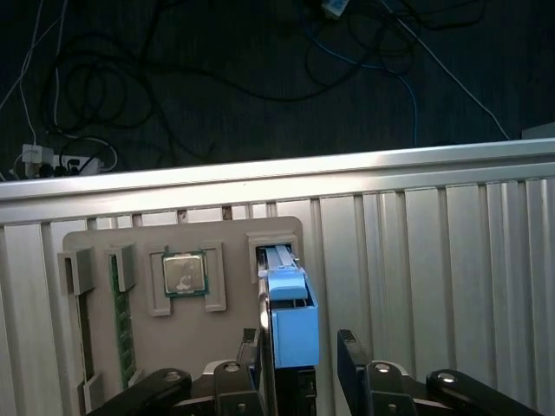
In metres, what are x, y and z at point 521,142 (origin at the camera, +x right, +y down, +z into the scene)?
(0.231, -0.066, 0.321)

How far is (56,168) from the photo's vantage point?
3.531 feet

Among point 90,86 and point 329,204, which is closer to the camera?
point 329,204

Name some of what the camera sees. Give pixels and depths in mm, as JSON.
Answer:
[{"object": "memory stick", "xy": [121, 321], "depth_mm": 279}, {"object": "disk", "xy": [286, 302], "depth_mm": 154}, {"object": "grey holder plate", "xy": [104, 235], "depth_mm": 295}, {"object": "ribbed metal table", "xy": [433, 259], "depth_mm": 320}, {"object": "processor chip", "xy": [184, 273], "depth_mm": 288}]

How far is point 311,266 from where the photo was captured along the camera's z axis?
1.015 feet

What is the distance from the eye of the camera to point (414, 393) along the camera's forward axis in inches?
4.09

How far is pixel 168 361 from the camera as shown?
0.983ft

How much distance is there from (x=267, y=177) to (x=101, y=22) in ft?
3.71

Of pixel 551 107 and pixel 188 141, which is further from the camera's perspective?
pixel 551 107

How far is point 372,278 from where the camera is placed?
317 millimetres

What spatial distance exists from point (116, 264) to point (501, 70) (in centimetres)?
139.9

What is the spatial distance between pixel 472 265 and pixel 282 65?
0.99 m

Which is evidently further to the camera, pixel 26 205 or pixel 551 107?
pixel 551 107

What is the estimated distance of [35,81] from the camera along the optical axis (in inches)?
43.28

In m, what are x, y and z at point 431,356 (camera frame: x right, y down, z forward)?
(0.146, 0.137, 0.322)

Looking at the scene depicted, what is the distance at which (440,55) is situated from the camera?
3.844 ft

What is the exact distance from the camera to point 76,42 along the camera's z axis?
1098mm

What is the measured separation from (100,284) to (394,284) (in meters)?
0.26
